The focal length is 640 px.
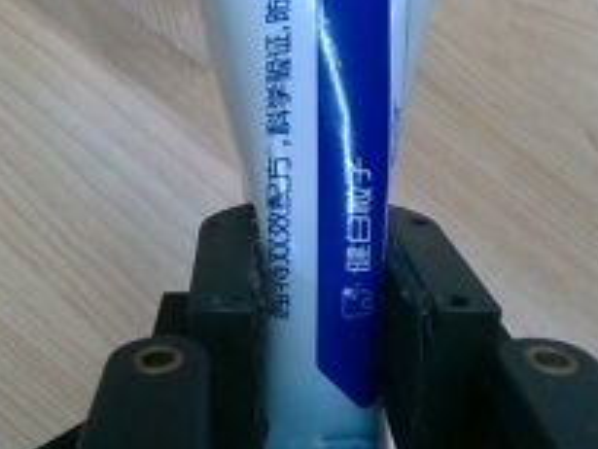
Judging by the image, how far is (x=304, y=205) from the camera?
86mm

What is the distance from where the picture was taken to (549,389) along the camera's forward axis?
68mm

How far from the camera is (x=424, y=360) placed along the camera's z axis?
78 mm

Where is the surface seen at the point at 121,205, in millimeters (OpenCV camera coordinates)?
(-66, -7, 232)

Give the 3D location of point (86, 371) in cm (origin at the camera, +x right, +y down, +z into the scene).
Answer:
(-7.2, 5.0, 20.9)

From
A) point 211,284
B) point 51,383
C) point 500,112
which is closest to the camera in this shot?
point 211,284

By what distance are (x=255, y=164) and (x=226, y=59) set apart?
15mm

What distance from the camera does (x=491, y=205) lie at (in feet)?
0.778

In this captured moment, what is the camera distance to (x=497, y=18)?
0.883 feet

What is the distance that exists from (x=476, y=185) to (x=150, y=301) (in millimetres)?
127

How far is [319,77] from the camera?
8.4 centimetres

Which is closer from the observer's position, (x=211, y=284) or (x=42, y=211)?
(x=211, y=284)

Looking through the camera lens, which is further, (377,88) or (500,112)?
(500,112)

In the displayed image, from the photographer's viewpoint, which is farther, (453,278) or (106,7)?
(106,7)

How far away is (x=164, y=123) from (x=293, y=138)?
6.72 inches

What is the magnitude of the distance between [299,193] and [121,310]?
0.488 feet

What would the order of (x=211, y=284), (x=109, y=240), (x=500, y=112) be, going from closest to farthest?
(x=211, y=284)
(x=109, y=240)
(x=500, y=112)

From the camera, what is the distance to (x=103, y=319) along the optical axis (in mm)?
216

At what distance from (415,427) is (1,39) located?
9.84 inches

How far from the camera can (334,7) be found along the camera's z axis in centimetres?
8.3

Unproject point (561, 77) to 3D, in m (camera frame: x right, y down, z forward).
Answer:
(0.104, -0.059, 0.259)

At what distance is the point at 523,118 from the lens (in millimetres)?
252

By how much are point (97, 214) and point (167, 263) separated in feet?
0.110
